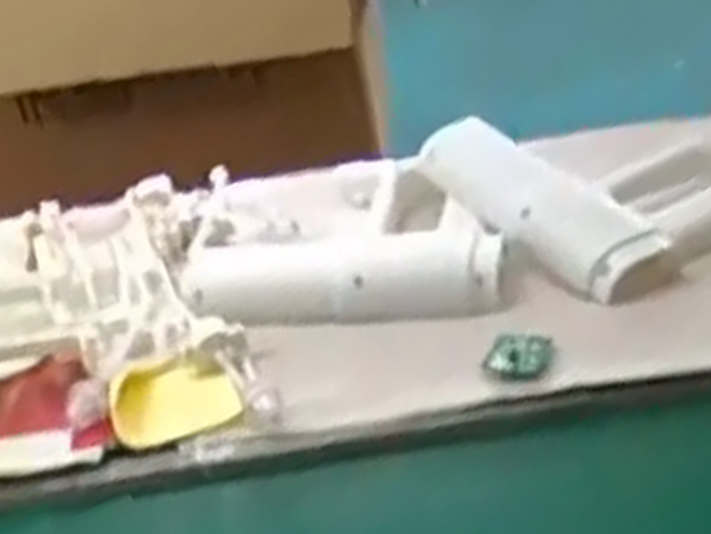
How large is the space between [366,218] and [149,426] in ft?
0.852

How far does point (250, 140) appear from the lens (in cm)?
166.2

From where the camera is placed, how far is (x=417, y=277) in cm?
91.6

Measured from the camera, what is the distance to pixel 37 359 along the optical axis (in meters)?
0.918

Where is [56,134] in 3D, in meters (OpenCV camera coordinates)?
(-0.339, -0.151, 1.682)

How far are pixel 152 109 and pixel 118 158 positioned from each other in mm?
74

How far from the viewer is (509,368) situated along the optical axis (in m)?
0.834

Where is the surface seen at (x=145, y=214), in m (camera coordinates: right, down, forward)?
(-0.149, -0.038, 1.046)

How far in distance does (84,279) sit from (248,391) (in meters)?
0.174

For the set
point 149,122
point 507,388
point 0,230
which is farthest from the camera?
point 149,122

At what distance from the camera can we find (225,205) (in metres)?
1.074

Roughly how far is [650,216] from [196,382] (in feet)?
1.047

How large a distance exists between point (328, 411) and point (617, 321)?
18.4 centimetres

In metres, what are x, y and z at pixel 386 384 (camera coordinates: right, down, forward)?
(0.018, 0.069, 0.842)

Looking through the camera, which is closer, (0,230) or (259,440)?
(259,440)

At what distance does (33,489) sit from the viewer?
82.3 cm

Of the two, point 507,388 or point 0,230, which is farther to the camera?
point 0,230

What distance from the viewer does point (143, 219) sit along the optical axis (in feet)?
3.422

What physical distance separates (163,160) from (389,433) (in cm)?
91.9

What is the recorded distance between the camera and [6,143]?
168.9cm

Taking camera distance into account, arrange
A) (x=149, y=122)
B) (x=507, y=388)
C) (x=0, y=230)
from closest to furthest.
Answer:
(x=507, y=388) < (x=0, y=230) < (x=149, y=122)

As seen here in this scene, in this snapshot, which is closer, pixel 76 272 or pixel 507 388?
pixel 507 388

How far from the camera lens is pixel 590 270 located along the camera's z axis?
34.92 inches
